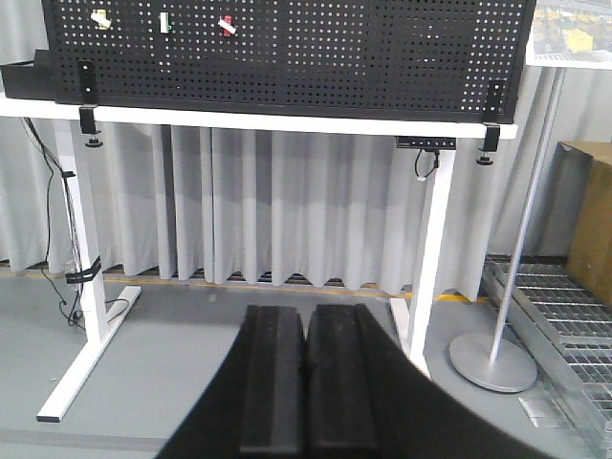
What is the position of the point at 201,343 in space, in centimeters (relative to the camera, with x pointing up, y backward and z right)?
(-44.2, -163.5, -35.8)

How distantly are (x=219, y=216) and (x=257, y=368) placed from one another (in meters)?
1.80

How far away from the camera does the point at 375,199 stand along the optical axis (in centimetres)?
187.0

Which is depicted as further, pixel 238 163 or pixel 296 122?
pixel 238 163

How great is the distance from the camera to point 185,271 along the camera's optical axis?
1964mm

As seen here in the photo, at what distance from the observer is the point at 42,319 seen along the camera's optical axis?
1.71 meters

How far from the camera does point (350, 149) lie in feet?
5.85

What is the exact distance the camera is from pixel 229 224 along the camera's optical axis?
190.9 centimetres

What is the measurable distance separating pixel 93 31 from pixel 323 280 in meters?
1.30

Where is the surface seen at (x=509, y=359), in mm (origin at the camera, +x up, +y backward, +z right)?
(-472, -1570, 668)

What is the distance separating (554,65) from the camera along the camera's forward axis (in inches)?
45.78

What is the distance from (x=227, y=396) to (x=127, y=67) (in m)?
1.04

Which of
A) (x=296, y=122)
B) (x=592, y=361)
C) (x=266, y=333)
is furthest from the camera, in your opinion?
(x=592, y=361)

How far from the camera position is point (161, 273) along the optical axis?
1974 mm

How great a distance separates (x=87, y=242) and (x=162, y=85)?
65.1 cm

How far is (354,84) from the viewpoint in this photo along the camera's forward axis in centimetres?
101.5

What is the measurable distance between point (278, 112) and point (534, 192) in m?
0.81

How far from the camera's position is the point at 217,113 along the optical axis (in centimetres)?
102.6

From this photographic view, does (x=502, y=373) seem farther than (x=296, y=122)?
Yes

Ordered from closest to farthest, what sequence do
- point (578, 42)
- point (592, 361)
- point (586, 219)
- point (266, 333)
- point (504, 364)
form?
point (266, 333) → point (578, 42) → point (592, 361) → point (504, 364) → point (586, 219)

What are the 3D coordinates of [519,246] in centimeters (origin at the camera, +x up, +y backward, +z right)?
(-9.2, -141.9, 63.6)

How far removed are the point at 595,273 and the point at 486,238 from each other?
38.8 cm

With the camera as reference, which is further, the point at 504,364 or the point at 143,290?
the point at 143,290
